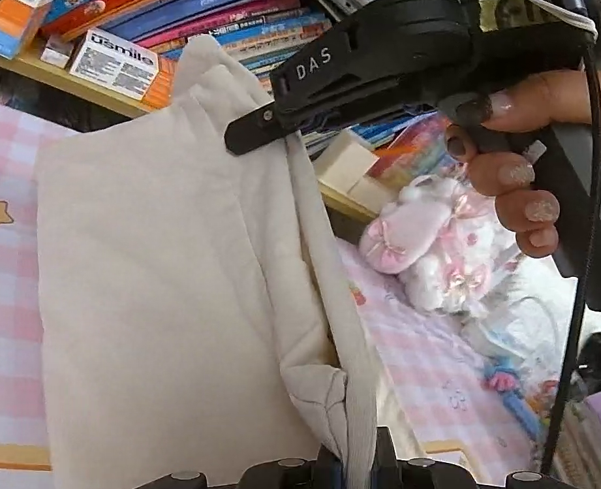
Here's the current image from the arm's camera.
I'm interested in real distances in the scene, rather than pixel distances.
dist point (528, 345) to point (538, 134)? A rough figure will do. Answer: They're about 637 mm apart.
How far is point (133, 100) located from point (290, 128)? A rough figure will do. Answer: I get 329 mm.
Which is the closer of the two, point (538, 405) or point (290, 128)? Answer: Should be point (290, 128).
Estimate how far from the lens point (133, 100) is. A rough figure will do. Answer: It's roughly 482 mm from the lens.
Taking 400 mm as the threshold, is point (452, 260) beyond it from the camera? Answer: Yes
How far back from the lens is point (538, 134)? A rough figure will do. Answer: Roughly 165 mm from the viewpoint.
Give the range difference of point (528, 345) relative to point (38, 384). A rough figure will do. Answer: Point (528, 345) sits 457 mm further back.
